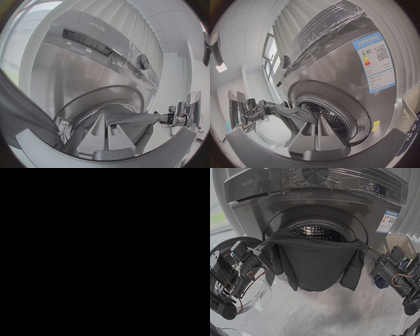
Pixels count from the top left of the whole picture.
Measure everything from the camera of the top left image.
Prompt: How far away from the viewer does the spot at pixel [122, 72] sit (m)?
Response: 0.150 m.

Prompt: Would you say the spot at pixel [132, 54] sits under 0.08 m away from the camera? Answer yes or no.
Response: No.

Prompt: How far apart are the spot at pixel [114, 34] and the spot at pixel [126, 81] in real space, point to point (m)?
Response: 0.136 m.

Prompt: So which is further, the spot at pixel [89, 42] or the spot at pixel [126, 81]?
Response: The spot at pixel [126, 81].

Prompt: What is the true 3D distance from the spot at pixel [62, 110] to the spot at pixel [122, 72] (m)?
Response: 0.185 m.

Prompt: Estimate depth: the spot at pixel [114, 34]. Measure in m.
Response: 0.120 m.

